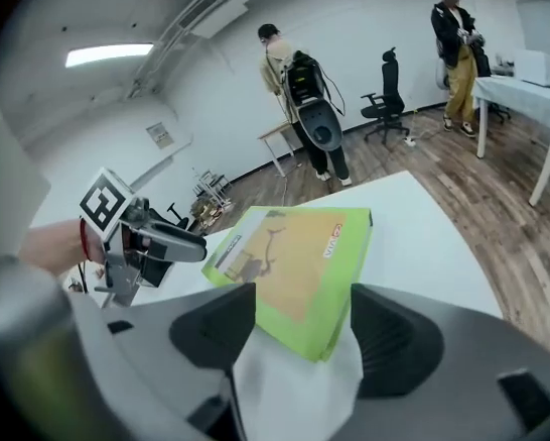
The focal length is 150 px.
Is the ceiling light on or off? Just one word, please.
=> On
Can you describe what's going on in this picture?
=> A gripper is held over a green and tan box-like item on a white table, with another gripper at the left and two people standing in the room behind.
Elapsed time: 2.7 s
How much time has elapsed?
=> The elapsed time is 2.7 seconds.
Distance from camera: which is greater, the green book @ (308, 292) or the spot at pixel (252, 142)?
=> The spot at pixel (252, 142)
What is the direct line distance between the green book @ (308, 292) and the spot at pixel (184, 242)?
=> 0.167 m
